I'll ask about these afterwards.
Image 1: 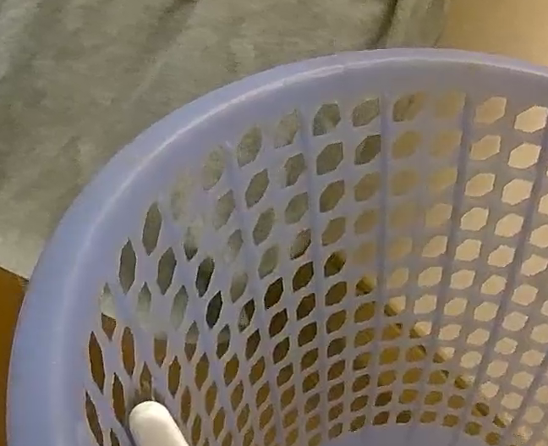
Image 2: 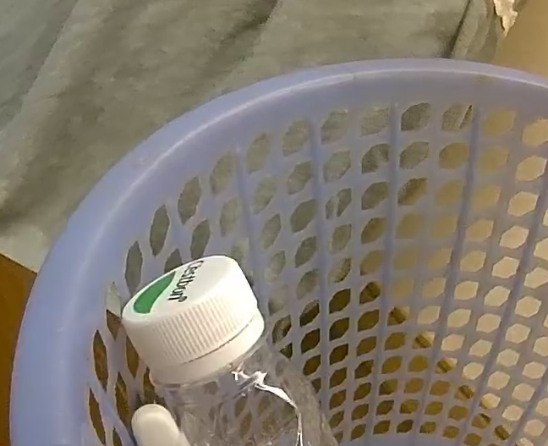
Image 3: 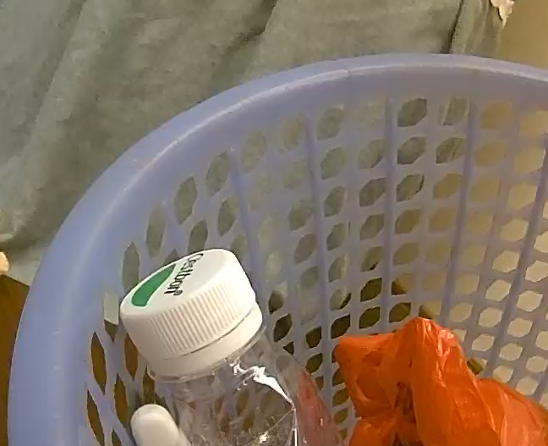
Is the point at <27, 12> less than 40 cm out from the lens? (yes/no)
No.
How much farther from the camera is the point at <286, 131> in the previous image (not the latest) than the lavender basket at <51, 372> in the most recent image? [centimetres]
8.6 cm.
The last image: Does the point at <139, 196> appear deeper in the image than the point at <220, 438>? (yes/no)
Yes.
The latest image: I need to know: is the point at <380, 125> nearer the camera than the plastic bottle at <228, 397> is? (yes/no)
No.
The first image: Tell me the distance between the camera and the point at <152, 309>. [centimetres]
16.1 cm.
